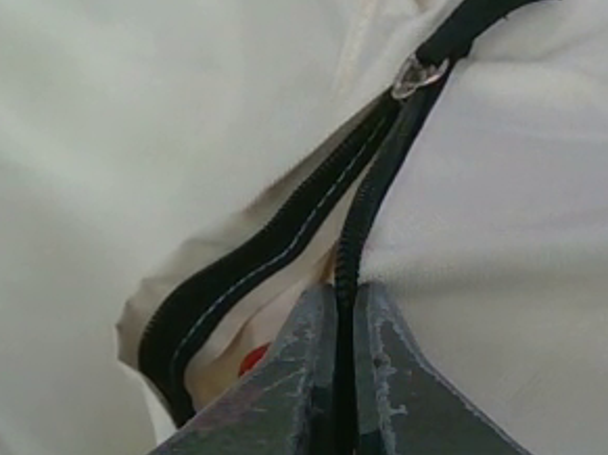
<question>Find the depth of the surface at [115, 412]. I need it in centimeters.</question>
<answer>26.7 centimeters</answer>
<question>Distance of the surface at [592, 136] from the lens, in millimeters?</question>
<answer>247 millimeters</answer>
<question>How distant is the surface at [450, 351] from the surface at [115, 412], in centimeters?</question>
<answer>9.7 centimeters</answer>
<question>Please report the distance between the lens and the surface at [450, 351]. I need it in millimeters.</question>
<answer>252 millimeters</answer>
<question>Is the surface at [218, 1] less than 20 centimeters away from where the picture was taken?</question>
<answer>nope</answer>
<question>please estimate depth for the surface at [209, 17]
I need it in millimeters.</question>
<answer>305 millimeters</answer>
